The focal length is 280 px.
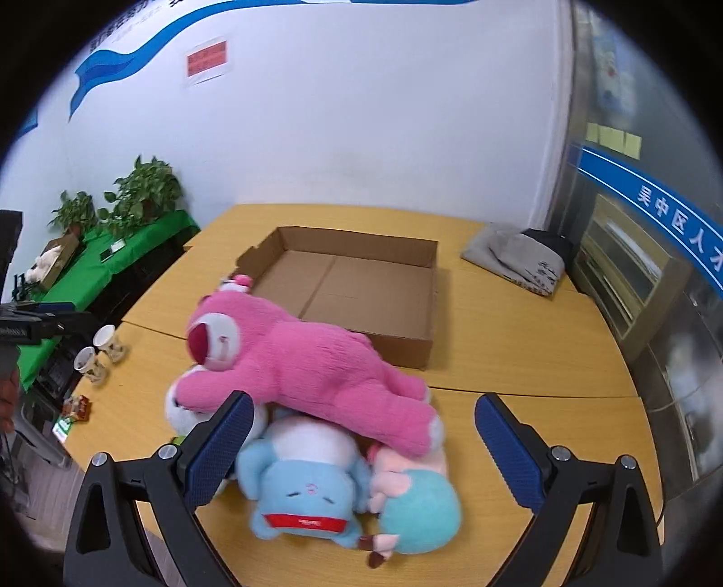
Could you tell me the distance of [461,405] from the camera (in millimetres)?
441

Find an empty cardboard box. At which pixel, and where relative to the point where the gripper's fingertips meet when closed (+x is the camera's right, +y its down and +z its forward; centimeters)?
(362, 289), offset (-0.4, -8.9, 52.6)

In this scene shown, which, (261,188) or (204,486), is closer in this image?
(204,486)

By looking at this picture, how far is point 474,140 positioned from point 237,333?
3.276ft

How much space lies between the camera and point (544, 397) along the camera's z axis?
0.442m

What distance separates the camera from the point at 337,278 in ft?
2.258

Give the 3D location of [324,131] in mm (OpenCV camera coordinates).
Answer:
(-150, -690, 891)

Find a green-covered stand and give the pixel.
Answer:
(92, 275)

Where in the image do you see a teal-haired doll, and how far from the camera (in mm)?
(420, 506), 236 mm

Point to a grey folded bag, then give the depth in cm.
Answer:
[520,253], 74.6 cm

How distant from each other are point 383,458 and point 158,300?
731 mm

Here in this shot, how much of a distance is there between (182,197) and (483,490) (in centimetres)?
165.8

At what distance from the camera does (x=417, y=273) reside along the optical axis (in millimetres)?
712

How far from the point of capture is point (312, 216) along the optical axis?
101.2cm

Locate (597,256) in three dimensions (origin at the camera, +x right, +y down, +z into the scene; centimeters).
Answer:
(78.8, -18.8, 67.5)

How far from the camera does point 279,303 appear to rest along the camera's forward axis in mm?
617

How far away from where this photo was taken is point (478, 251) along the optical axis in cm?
77.1

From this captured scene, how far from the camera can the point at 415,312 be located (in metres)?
0.602

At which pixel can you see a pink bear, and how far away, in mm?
[316,361], 303 mm

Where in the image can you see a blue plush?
[303, 492]

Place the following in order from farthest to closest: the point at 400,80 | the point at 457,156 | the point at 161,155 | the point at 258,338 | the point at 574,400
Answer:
1. the point at 161,155
2. the point at 457,156
3. the point at 400,80
4. the point at 574,400
5. the point at 258,338

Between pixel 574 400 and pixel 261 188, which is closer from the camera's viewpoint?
pixel 574 400

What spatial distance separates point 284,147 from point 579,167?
46.50 inches
